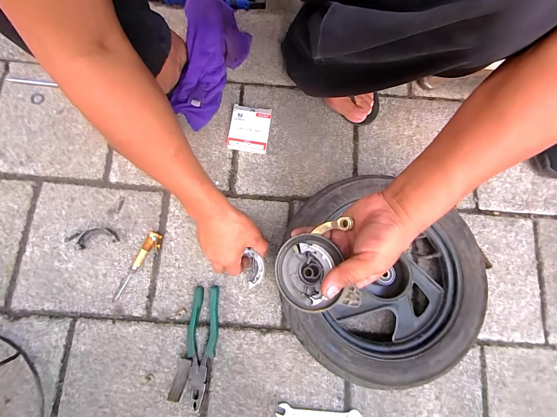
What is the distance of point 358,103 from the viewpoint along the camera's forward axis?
54.6 centimetres

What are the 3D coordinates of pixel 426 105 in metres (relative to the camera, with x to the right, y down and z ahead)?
(0.323, -0.225, 0.581)

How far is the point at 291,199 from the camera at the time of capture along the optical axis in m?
0.540

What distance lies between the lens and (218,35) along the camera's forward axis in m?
0.522

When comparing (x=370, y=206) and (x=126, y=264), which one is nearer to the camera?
(x=370, y=206)

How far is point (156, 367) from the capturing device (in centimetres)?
46.3

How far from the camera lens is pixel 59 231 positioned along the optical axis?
50.5cm

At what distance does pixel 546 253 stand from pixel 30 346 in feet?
3.171

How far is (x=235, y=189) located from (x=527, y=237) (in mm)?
589

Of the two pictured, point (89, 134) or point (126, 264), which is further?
point (89, 134)

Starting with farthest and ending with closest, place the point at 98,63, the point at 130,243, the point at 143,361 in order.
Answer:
1. the point at 130,243
2. the point at 143,361
3. the point at 98,63

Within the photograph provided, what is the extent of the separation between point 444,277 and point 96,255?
2.089ft

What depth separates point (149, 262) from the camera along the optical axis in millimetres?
506

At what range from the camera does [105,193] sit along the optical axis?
20.90 inches

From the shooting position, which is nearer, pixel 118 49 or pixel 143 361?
pixel 118 49

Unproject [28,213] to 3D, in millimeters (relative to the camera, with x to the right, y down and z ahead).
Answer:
(-481, 10, 512)

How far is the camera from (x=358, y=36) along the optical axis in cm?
24.9

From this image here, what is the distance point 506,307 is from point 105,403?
0.734m

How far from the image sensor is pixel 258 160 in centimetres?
55.2

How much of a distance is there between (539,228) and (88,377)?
0.886 meters

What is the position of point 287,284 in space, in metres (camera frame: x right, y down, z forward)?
(0.012, 0.105, 0.367)

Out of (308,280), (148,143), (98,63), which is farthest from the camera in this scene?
(308,280)

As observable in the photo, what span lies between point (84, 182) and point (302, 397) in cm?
58.2
